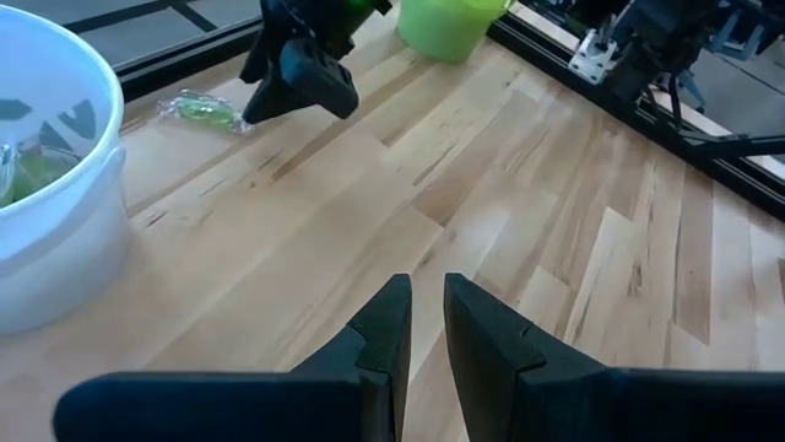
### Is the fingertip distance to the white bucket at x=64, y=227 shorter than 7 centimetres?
No.

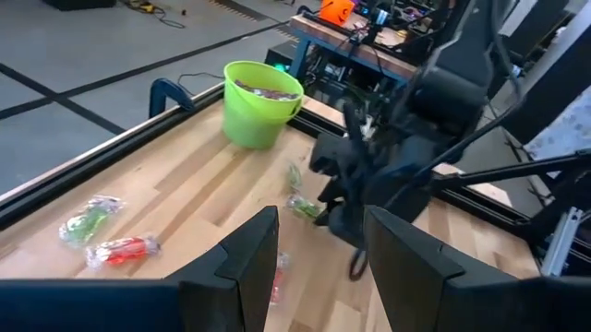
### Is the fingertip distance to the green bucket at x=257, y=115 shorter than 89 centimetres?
Yes.

